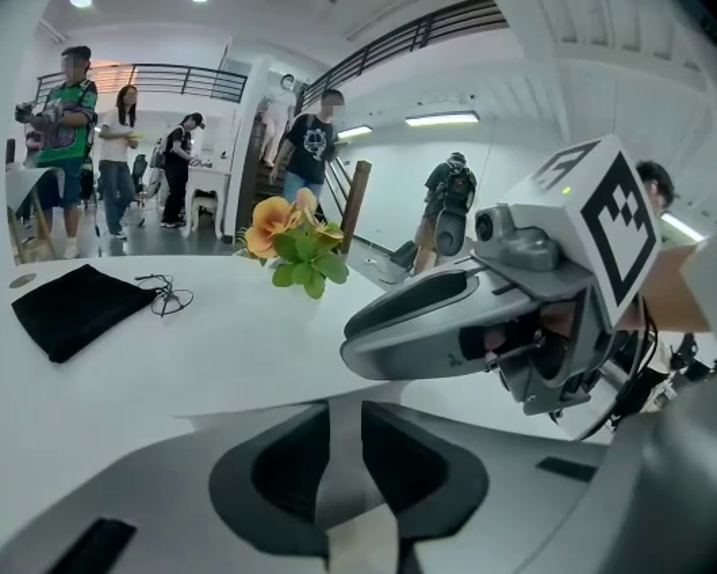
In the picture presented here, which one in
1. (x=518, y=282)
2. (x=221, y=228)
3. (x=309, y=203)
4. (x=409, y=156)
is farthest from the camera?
(x=409, y=156)

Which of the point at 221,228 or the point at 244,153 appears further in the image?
the point at 221,228

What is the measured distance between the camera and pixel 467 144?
100.69 inches

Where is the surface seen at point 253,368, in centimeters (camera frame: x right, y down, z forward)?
(-9.3, 7.3, 16.0)

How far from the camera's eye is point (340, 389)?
17.1 centimetres

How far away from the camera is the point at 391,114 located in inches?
121.01

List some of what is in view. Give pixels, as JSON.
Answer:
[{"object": "balcony rail", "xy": [164, 79]}]

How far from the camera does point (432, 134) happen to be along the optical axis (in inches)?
117.17

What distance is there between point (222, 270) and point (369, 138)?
496.4 centimetres

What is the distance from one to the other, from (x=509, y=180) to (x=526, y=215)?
3.07 metres

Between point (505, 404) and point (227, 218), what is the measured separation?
2.44 m

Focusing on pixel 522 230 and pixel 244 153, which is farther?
pixel 244 153

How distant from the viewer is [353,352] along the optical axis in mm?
102

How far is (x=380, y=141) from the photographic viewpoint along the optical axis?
3799 millimetres

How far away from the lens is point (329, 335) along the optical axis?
24.3 centimetres

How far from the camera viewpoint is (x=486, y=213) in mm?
119

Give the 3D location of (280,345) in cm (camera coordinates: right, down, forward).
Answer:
(-8.1, 6.1, 19.9)

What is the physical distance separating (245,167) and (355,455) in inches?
93.45
